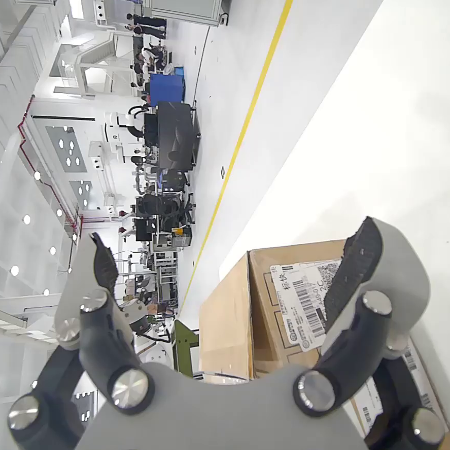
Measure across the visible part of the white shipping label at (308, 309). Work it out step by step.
Physical size ~ 8.5 cm
Edge pixels: (304, 262), (312, 350)
Size in pixels = sqrt((312 - 304)**2 + (350 - 262)**2) = 88 px
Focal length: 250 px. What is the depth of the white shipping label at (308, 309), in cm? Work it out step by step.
Depth = focal length * physical size / size in pixels = 250 * 8.5 / 88 = 24.1 cm
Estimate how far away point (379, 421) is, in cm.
7.0
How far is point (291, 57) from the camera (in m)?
1.48
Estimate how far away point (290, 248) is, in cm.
26.7
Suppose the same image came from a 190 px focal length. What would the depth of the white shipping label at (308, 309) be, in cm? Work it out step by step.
Depth = focal length * physical size / size in pixels = 190 * 8.5 / 88 = 18.4 cm
